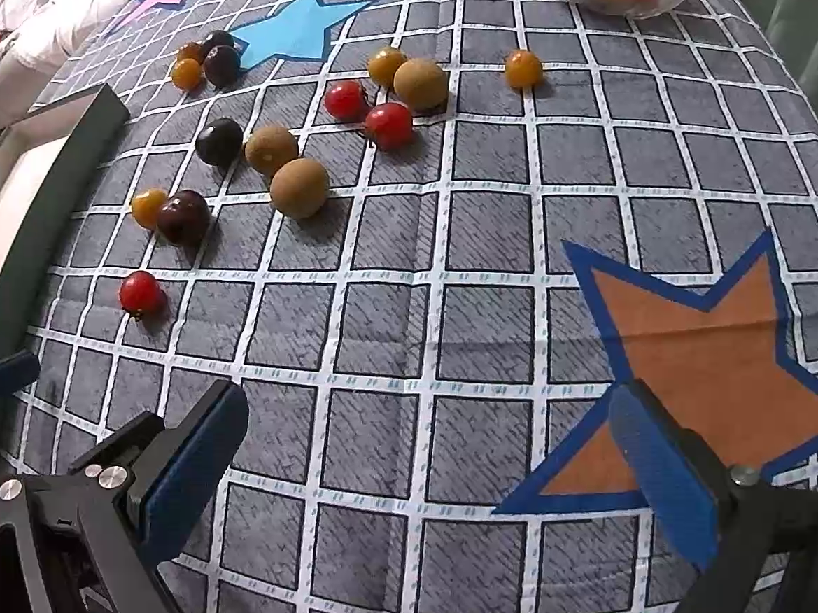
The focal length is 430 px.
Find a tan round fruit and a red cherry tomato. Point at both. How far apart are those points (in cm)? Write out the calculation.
Tan round fruit: at (299, 186), depth: about 17.4 cm
Red cherry tomato: at (388, 123), depth: about 19.0 cm
Gap across the image: about 4.8 cm
Depth gap = 19.0 - 17.4 = 1.6 cm
Total distance = sqrt(gap across the image^2 + depth gap^2) = sqrt(4.8^2 + 1.6^2) = 5.1 cm
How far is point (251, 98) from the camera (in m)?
0.24
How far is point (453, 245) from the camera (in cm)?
17.1
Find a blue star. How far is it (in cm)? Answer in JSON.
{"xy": [295, 34], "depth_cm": 27.0}
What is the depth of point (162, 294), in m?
0.18
